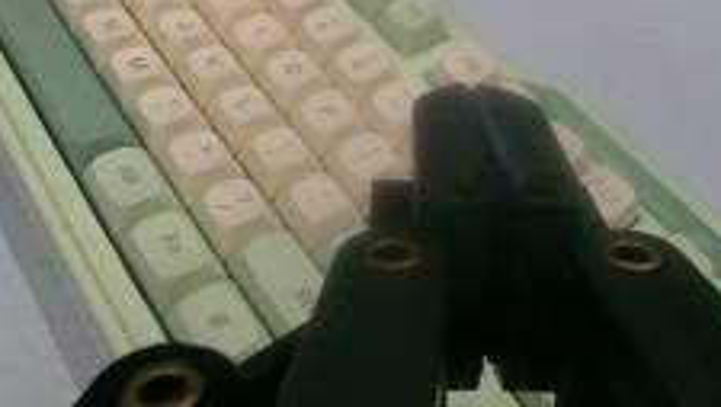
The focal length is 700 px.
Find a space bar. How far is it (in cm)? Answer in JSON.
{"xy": [88, 126], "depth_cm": 18.5}
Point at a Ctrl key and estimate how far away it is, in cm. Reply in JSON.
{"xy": [209, 322], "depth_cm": 15.4}
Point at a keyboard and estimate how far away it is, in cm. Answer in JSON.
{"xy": [203, 43], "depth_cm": 21.4}
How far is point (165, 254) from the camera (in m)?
0.163
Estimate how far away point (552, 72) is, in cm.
28.4
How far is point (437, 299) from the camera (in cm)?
6.6
